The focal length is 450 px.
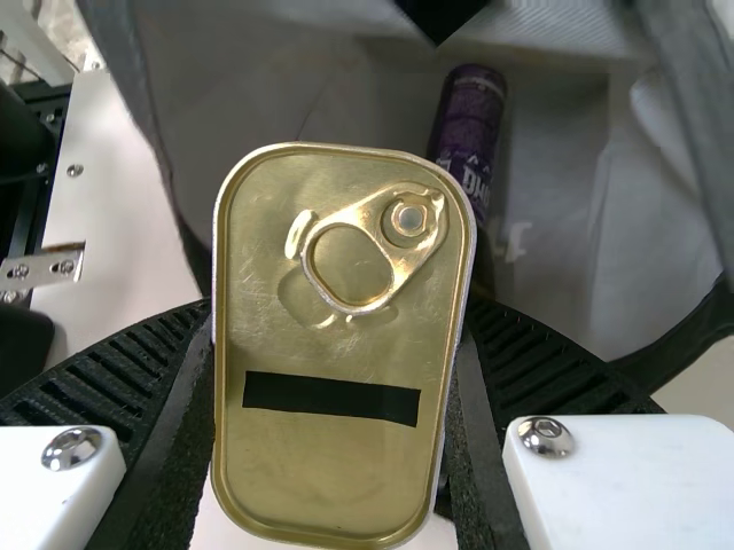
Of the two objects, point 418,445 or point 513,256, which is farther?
point 513,256

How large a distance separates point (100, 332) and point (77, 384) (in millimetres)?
310

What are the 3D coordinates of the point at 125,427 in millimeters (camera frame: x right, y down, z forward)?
(-40, 25, 73)

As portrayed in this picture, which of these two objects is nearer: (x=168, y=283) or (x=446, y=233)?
(x=446, y=233)

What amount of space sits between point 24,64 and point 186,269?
333mm

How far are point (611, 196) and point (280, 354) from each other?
353 millimetres

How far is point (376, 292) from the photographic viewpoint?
0.312ft

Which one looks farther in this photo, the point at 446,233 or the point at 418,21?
the point at 418,21

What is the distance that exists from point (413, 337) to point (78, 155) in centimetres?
46.0

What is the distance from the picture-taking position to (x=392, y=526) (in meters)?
0.104

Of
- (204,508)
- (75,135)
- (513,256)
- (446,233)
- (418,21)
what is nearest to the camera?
(446,233)

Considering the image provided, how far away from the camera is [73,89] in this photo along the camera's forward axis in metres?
0.472

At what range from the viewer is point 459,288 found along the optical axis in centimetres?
9.5

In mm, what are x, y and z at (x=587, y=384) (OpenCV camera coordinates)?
(39, 20, 80)

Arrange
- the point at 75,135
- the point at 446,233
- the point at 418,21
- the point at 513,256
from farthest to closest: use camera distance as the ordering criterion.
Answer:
1. the point at 75,135
2. the point at 513,256
3. the point at 418,21
4. the point at 446,233

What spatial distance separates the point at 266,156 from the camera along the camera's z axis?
0.300 ft

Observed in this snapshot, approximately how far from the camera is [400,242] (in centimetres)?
9.4

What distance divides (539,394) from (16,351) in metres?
0.365

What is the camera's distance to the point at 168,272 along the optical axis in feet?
1.204

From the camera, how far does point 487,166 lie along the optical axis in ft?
1.092

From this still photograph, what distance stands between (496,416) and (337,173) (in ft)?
0.181

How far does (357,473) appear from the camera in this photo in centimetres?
10.2

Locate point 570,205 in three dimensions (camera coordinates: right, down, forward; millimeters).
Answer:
(167, -57, 370)
